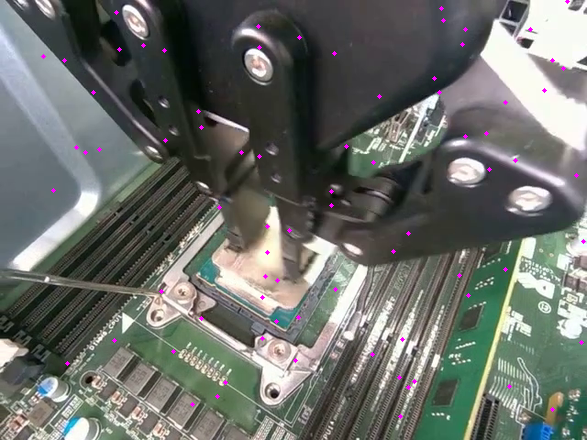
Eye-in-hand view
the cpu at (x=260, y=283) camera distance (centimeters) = 15.0
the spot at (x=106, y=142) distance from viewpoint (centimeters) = 16.9
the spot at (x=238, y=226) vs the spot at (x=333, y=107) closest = spot at (x=333, y=107)
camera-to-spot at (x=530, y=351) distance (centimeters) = 14.4
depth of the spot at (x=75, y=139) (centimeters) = 15.5
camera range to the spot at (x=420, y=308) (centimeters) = 15.1
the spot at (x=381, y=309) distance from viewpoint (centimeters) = 15.1
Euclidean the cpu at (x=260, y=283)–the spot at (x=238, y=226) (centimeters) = 2.8
